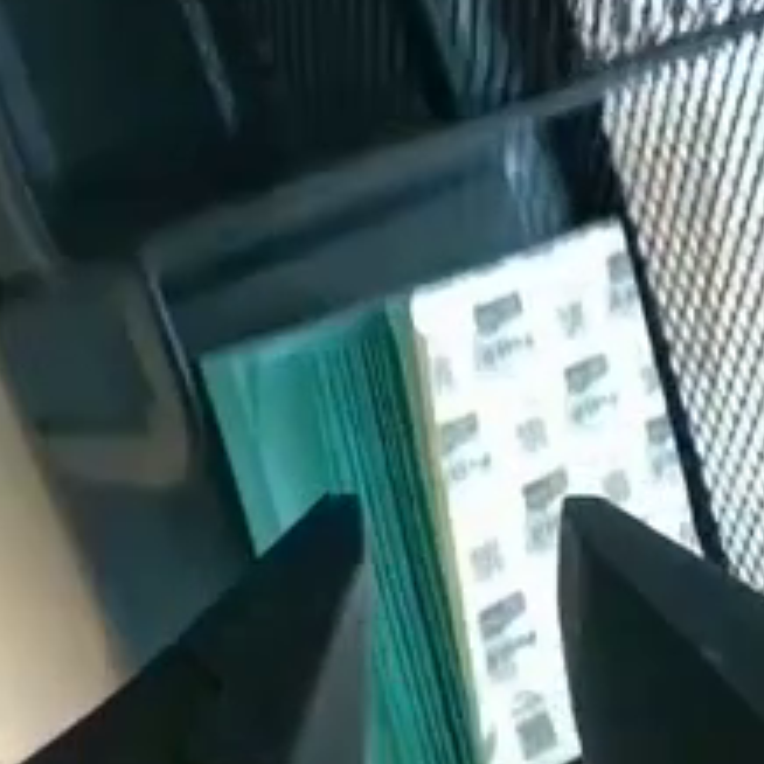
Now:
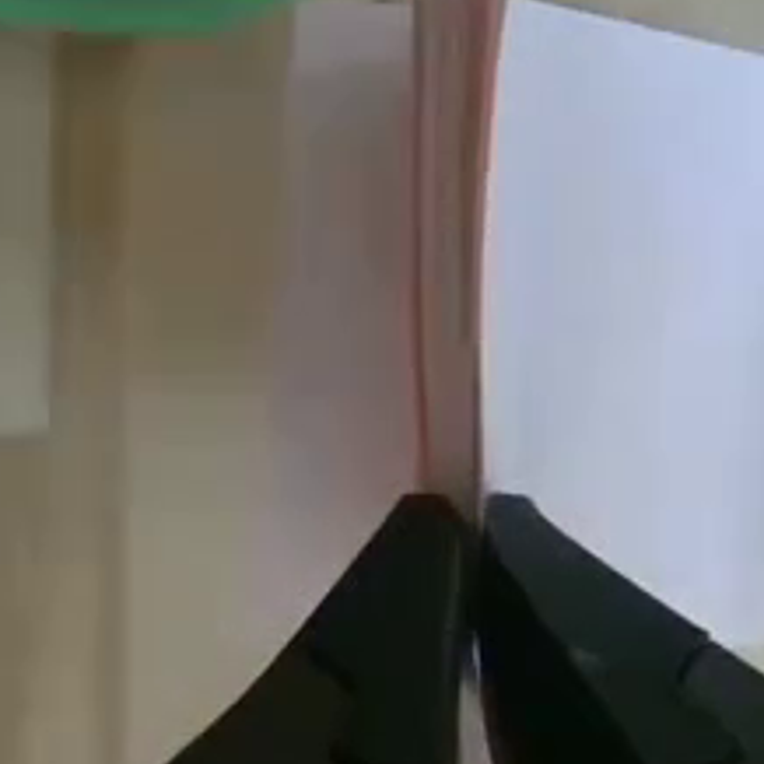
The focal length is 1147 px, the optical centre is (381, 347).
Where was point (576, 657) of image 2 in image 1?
on the gripper
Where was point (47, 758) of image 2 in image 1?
out of view
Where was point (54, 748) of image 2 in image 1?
out of view
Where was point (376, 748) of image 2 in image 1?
on the gripper
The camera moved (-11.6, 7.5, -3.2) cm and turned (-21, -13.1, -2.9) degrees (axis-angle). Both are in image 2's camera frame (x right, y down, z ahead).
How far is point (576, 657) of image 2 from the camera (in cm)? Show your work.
In image 1: it moves with the camera, so can't triangulate
Depth by eye ≈ 7.5 cm
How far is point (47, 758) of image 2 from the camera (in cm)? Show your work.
In image 1: out of view, so can't triangulate
Depth by eye ≈ 18.2 cm
